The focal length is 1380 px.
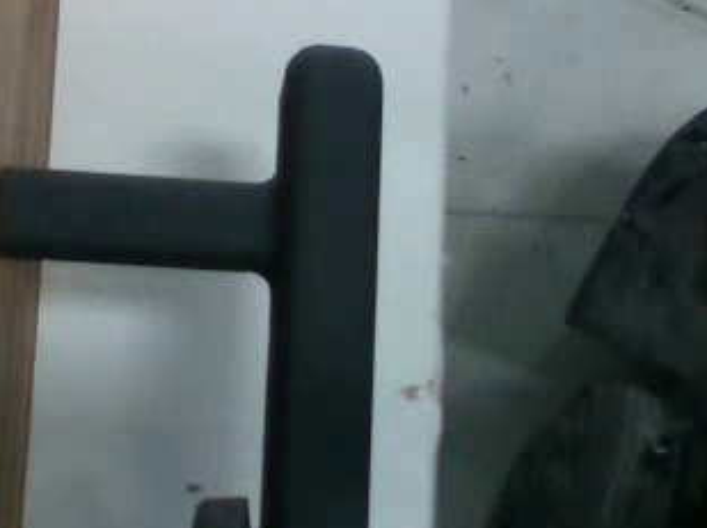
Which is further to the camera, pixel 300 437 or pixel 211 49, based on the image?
pixel 211 49

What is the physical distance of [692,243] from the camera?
0.700 metres

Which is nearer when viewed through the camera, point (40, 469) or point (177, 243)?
point (177, 243)

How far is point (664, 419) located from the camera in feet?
2.161

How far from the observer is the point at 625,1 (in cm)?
87.9

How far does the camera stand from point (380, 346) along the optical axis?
10.42 inches

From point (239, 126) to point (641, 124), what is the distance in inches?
24.63

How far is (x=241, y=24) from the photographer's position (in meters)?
0.276

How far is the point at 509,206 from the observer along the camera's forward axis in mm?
841

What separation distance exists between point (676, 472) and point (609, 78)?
0.307 metres

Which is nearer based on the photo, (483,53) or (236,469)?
(236,469)

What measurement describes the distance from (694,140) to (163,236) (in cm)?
57.7

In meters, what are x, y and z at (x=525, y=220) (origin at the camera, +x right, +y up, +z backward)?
(0.103, 0.026, -0.840)

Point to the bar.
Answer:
[323,362]

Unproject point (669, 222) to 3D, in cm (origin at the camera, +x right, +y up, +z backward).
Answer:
(15.9, 2.0, -70.3)

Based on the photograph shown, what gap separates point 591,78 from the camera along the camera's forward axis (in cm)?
86.5

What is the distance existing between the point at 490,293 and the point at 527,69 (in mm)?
143

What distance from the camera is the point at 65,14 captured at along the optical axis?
0.273 metres
